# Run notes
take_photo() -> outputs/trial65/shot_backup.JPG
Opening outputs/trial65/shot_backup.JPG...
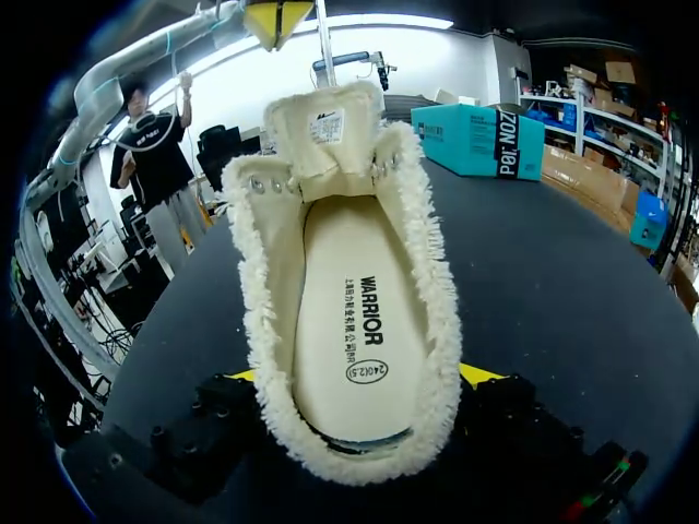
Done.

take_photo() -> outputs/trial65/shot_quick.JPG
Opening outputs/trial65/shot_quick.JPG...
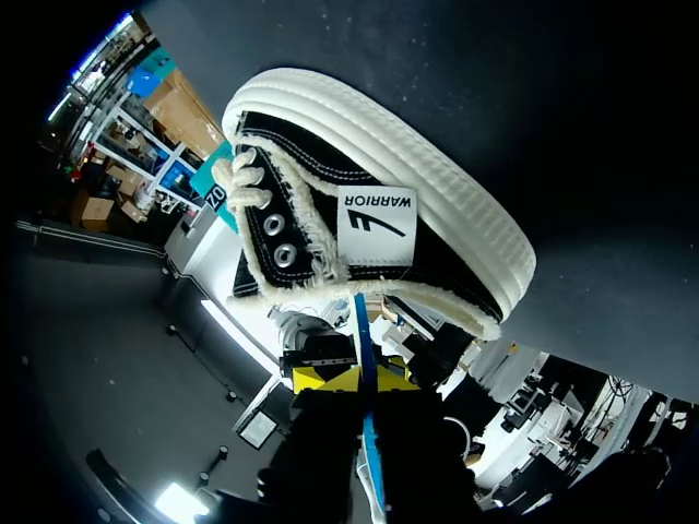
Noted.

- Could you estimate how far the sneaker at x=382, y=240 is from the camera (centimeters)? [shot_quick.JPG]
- 9.9 centimetres
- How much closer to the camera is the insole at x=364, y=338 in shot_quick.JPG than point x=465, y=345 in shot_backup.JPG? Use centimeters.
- 2.1 centimetres
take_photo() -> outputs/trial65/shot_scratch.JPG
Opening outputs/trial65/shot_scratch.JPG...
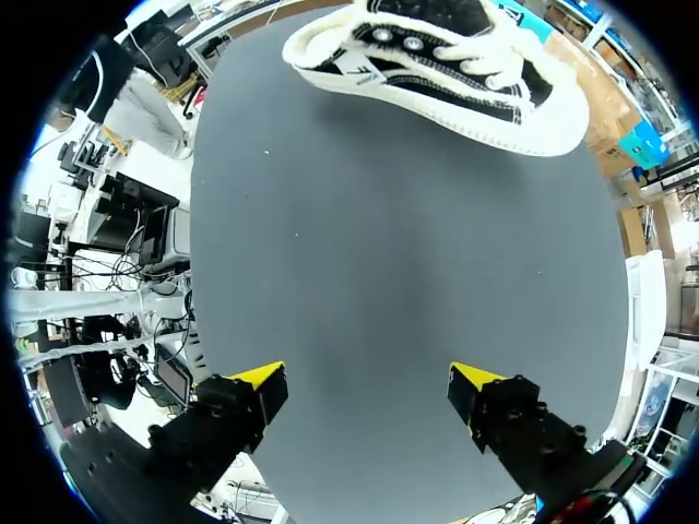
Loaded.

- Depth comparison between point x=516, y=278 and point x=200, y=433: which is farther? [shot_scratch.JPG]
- Point x=516, y=278
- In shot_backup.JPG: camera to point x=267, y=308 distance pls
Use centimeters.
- 7.9 centimetres
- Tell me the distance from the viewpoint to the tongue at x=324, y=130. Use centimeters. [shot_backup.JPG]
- 12.8 centimetres
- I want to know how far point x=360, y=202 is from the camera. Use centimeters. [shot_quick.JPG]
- 9.6 centimetres
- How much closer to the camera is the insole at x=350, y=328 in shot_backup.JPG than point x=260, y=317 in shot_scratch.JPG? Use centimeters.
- 13.4 centimetres
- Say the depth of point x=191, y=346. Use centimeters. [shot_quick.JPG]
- 273.5 centimetres
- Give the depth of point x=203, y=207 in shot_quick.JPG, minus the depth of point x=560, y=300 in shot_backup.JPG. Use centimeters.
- 250.4 centimetres
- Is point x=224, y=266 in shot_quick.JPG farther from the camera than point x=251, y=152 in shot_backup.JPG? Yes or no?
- Yes
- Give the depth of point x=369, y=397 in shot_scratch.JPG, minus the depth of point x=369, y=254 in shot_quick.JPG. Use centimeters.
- 12.0 centimetres
